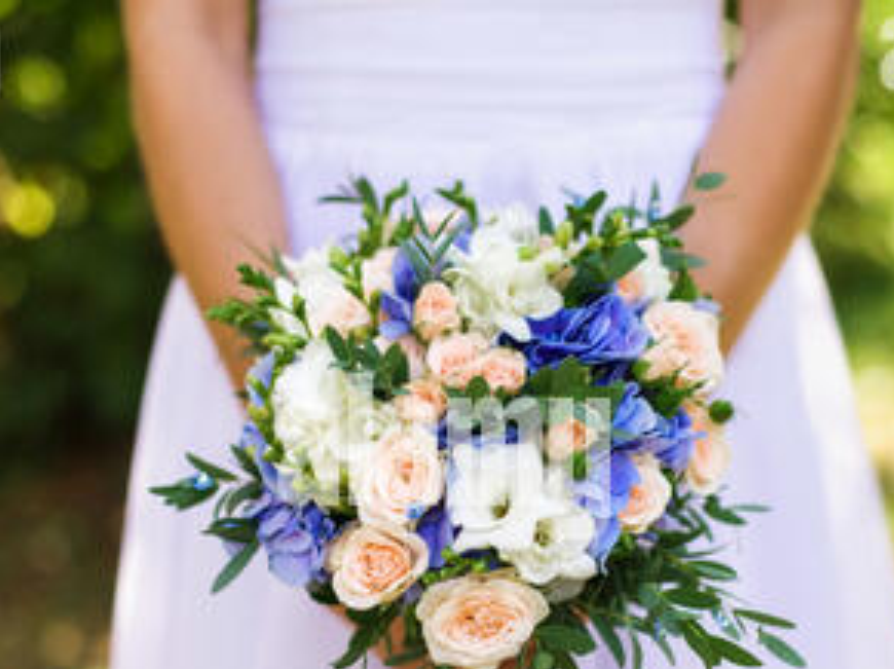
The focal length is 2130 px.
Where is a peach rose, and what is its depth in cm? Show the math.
Location: (479, 621)
Edges: (426, 633), (547, 605)
Apparent size = √((547 − 426)² + (633 − 605)²) = 124 px
True size ≈ 6.0 cm
Distance from the camera = focal length × true size / apparent size = 2130 × 6.0 / 124 = 103.1 cm
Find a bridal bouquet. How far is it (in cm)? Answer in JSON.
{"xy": [488, 454], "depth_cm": 103.3}
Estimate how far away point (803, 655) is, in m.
1.359
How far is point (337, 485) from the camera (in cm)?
105.2
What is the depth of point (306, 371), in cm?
105.1
